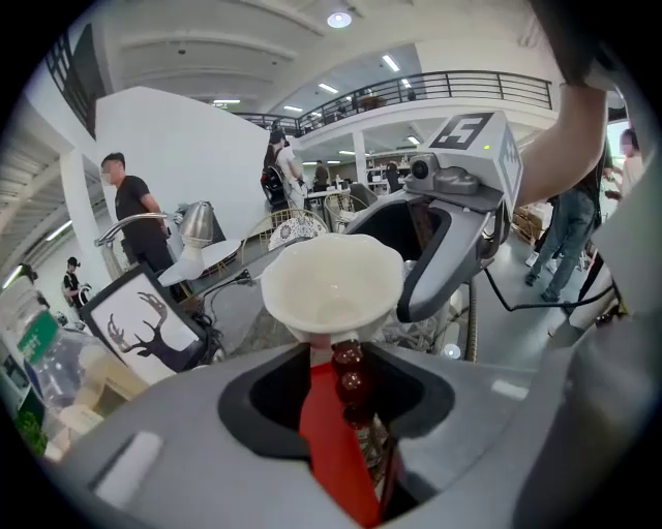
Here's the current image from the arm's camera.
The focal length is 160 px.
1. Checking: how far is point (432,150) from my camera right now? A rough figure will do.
~11 centimetres
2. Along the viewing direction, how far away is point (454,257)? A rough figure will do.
~8 centimetres
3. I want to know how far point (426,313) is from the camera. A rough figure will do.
~8 centimetres
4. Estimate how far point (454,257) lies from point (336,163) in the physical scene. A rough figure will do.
~659 centimetres
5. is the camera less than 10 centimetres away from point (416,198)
No
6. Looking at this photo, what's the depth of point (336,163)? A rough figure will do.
~538 centimetres
